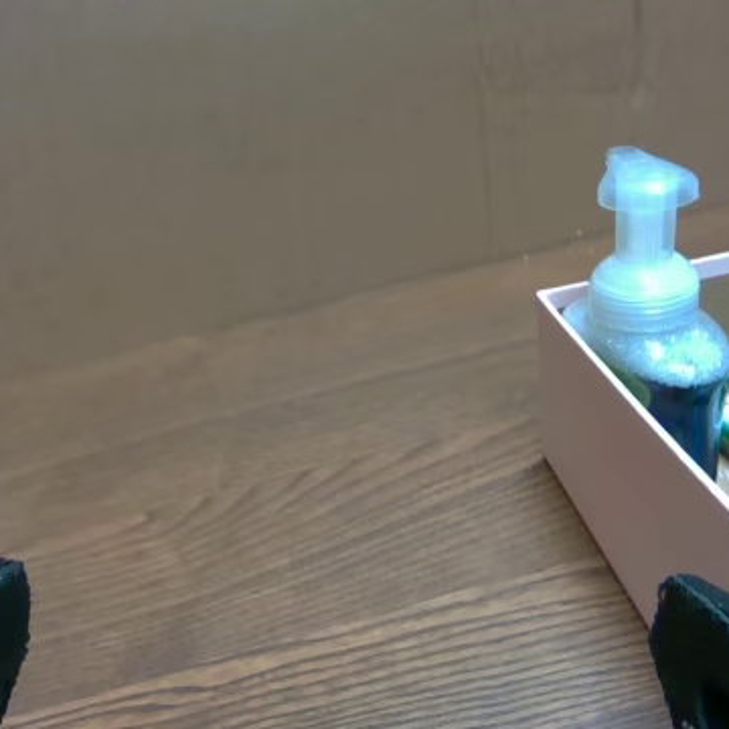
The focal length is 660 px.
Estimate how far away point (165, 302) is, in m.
0.594
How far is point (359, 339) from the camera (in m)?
0.540
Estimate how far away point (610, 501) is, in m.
0.280
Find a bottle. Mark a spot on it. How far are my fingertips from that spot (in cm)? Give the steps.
Where the fingertips would meet: at (331, 599), depth ≈ 9.5 cm
Bottle: at (657, 341), depth ≈ 25.9 cm
Forward = object depth - fingertip depth = 25.9 - 9.5 = 16.4 cm
Right of the fingertips ≈ 12.7 cm
Down from the fingertips ≈ -4.4 cm
Straight-line distance = sqrt(forward^2 + right^2 + down^2) = sqrt(16.4^2 + 12.7^2 + (-4.4)^2) = 21.2 cm
